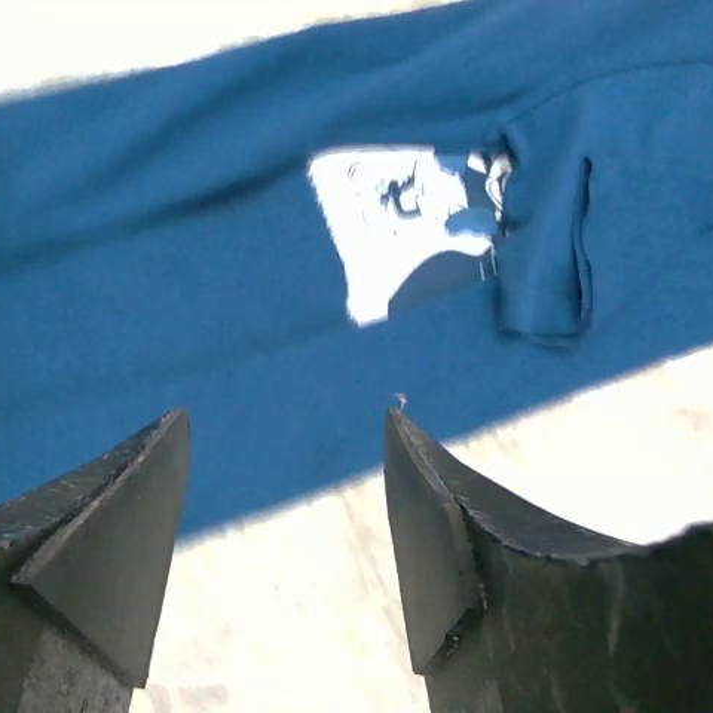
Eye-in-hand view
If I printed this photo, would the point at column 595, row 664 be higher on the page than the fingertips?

no

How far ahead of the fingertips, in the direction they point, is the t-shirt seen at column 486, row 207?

7.8 inches

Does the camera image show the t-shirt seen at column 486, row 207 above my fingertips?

yes

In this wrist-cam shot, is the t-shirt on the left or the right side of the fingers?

right

